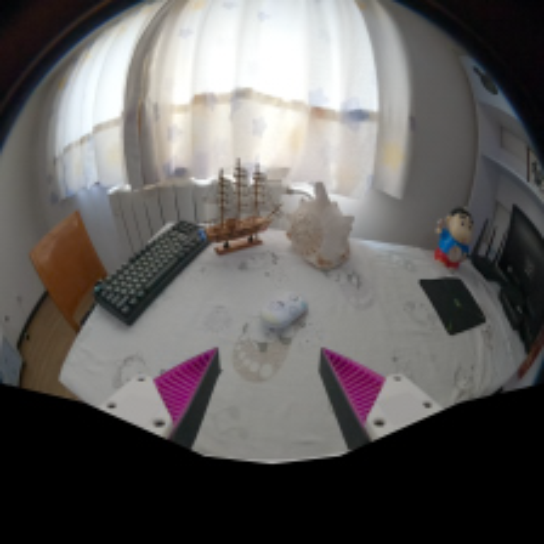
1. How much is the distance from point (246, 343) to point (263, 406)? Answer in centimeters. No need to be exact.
12 cm
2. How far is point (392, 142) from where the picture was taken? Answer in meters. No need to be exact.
0.60 m
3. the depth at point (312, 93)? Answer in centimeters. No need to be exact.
50 cm
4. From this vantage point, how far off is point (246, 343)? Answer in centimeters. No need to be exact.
34 cm
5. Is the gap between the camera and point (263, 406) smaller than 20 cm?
nope
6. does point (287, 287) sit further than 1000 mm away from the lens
nope
